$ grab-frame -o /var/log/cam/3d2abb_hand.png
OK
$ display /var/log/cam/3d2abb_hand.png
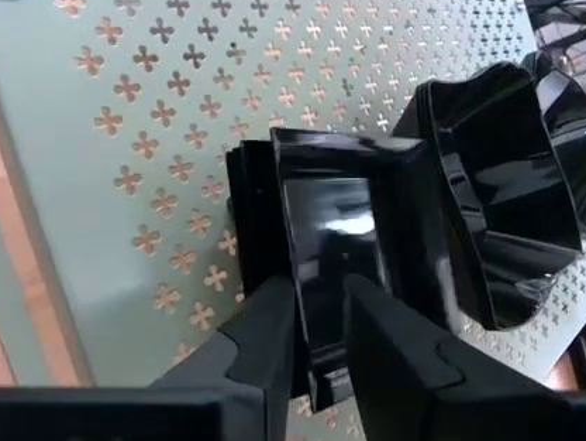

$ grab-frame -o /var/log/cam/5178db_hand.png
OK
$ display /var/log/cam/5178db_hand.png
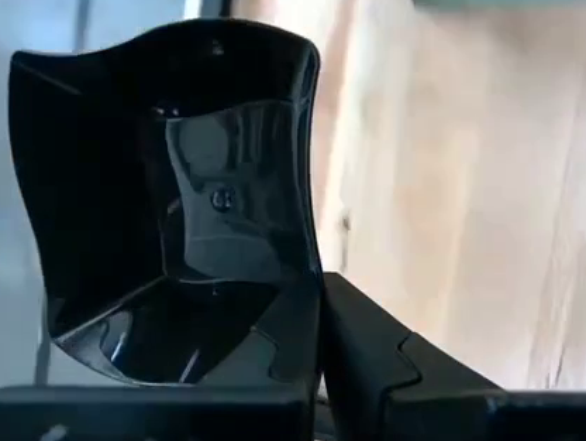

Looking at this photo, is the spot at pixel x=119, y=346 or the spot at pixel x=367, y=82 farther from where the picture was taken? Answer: The spot at pixel x=367, y=82.
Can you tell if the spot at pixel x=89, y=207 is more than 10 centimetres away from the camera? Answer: Yes.
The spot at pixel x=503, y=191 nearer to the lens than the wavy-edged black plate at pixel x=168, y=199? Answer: No.
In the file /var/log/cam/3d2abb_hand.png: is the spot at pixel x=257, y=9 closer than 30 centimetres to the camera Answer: Yes.
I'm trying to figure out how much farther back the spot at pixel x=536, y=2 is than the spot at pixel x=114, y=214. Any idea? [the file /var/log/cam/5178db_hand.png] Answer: 9.8 centimetres.
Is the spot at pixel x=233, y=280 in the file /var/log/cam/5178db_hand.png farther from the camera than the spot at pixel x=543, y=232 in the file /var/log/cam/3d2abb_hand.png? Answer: No.
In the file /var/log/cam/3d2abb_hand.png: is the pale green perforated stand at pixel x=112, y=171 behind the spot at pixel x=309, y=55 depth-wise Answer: No.
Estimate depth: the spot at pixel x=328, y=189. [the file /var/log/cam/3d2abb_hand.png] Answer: 12.9 centimetres.
